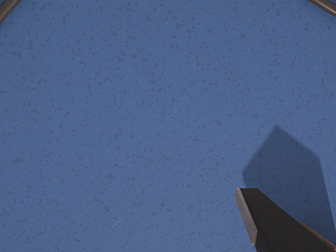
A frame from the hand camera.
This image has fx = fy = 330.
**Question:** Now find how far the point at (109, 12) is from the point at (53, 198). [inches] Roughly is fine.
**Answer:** 4

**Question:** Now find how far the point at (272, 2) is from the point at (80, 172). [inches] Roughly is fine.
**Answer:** 5

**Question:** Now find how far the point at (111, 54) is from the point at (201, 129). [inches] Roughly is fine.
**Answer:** 2

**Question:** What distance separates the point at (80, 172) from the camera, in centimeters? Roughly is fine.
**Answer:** 16

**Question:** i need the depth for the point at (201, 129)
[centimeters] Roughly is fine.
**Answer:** 17

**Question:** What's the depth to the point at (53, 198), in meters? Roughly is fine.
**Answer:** 0.16

